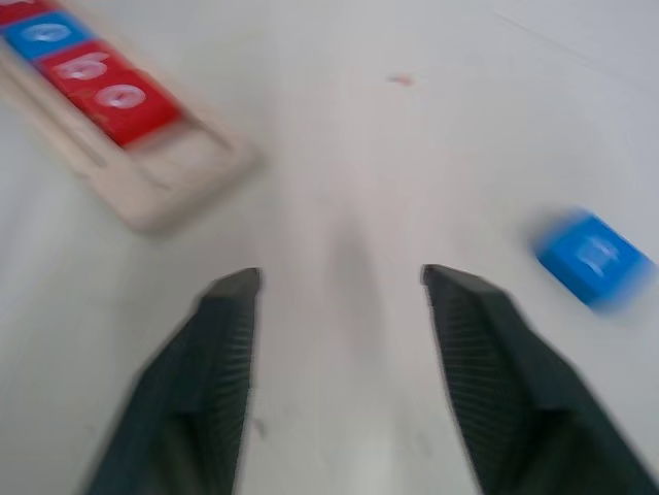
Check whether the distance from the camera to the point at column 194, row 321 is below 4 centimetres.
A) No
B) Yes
A
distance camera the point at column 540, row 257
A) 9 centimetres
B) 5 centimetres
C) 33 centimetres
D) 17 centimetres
D
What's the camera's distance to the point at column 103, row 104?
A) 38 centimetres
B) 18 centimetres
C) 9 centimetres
B
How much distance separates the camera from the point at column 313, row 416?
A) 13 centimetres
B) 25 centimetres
A
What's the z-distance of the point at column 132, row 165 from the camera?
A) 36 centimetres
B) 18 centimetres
B
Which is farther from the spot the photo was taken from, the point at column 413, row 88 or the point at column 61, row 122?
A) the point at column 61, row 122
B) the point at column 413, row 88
B
